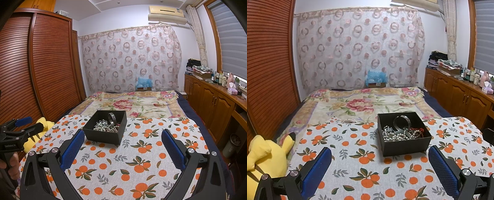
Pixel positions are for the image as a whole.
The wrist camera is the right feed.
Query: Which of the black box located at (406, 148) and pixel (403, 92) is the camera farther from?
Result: pixel (403, 92)
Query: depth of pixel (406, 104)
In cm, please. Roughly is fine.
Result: approx. 117 centimeters
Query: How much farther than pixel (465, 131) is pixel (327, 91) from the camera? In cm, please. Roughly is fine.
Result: approx. 107 centimeters
